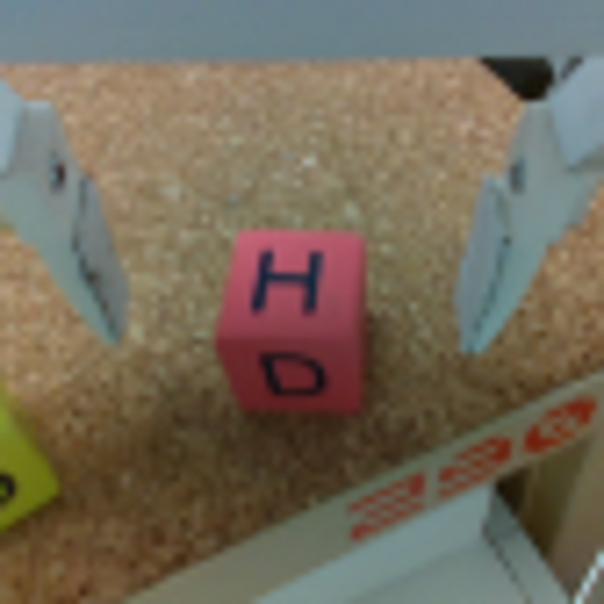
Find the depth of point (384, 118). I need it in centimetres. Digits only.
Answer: 28.5
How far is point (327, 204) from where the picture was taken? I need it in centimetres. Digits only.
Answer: 25.9
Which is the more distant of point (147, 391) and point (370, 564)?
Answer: point (370, 564)
